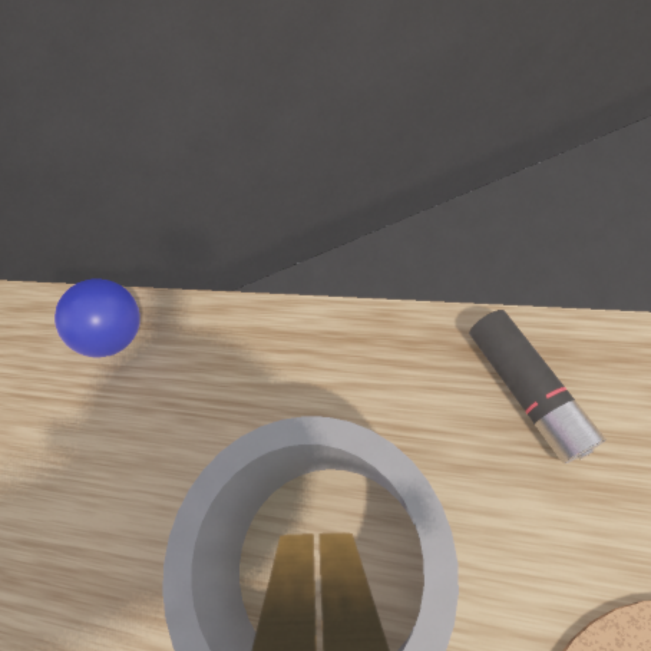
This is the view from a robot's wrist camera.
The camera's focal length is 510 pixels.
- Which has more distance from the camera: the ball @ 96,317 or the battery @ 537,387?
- I'd go with the ball.
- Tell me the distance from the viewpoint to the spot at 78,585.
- That's 21.9 cm.
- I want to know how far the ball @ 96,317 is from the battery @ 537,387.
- Straight line: 19.6 cm.
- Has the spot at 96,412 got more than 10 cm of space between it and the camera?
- Yep
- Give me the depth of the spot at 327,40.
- The spot at 327,40 sits about 49.6 cm away.
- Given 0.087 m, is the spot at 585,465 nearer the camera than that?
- Nope
